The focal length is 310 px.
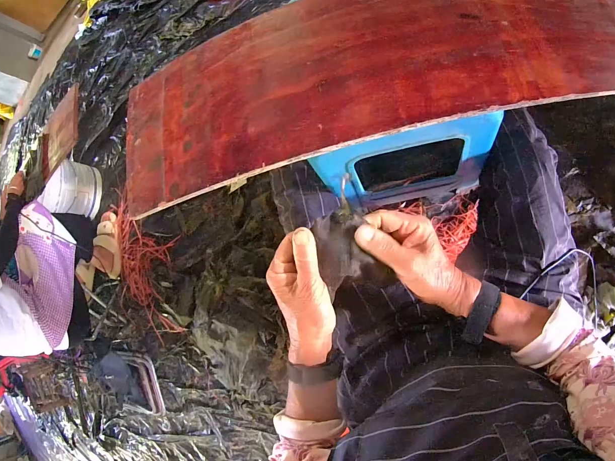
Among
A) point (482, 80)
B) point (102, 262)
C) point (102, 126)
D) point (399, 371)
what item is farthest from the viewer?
point (102, 126)

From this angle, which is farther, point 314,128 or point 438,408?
point 314,128

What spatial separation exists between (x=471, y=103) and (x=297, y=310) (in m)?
0.296

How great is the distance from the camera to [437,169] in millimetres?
727

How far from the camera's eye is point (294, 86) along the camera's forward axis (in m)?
0.365

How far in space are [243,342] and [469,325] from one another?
2.076 feet

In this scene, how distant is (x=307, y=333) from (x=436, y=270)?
14.1 centimetres

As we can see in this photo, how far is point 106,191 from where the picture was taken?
1.107 m

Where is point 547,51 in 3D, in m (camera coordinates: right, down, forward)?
(0.302, -0.235, 0.257)

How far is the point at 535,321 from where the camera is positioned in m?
0.248

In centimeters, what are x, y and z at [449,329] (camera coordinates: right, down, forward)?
(16.7, 12.1, 32.9)

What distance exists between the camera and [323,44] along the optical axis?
355mm

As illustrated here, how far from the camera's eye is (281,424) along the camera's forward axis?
323 mm

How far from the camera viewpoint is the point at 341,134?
1.126ft

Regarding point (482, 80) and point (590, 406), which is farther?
point (482, 80)

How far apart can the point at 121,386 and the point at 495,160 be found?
1.481 meters

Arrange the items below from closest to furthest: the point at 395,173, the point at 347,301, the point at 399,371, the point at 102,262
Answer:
the point at 399,371, the point at 347,301, the point at 395,173, the point at 102,262

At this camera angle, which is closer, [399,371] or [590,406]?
[590,406]

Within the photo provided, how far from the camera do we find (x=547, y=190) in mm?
370

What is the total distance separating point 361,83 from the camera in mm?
338

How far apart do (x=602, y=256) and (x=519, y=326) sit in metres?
0.599

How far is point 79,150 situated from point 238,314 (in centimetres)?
115.4

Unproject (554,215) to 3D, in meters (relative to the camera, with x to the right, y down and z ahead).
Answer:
(0.372, -0.021, 0.359)
